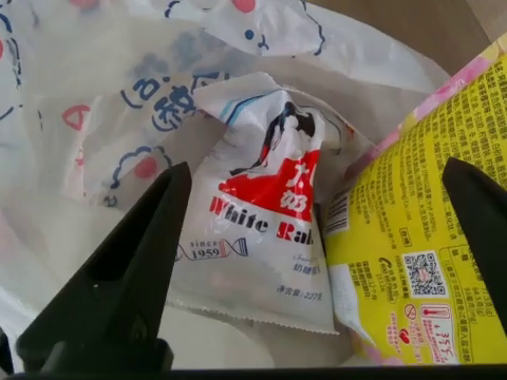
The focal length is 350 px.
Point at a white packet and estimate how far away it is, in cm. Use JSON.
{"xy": [250, 269], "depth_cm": 20.7}
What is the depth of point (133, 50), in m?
0.207
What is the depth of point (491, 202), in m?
0.097
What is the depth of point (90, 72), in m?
0.189
